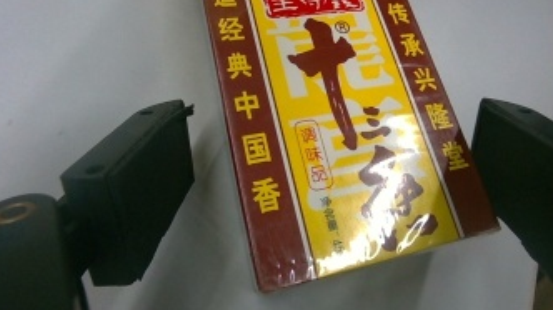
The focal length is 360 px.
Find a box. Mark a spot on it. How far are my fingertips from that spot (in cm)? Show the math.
Where the fingertips would meet: pixel (323, 121), depth ≈ 10.8 cm
Box: pixel (360, 185), depth ≈ 8.4 cm
Forward = object depth - fingertip depth = 8.4 - 10.8 = -2.4 cm
Right of the fingertips ≈ 0.7 cm
Down from the fingertips ≈ 1.6 cm
Total distance = √(forward² + right² + down²) = √((-2.4)² + 0.7² + 1.6²) = 3.0 cm
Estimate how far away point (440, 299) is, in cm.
10.1
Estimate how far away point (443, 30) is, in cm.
13.9
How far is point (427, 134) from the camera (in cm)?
9.2
